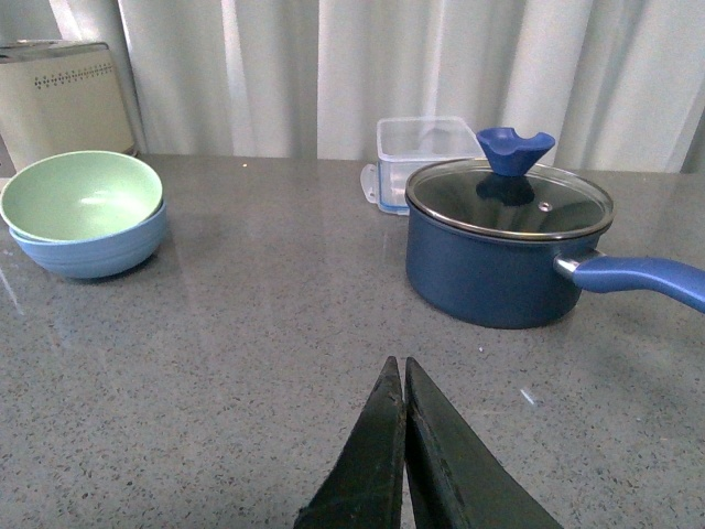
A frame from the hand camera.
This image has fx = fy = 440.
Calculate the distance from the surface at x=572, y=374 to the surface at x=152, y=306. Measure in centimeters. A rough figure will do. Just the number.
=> 35
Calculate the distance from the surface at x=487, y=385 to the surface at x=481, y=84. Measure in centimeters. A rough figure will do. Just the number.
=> 54
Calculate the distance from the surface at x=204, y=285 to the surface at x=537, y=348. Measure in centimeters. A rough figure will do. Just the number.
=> 30
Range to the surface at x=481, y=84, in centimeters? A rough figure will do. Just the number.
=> 68
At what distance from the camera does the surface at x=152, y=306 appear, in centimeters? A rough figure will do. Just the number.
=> 39
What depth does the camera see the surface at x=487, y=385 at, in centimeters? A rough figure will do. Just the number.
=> 31
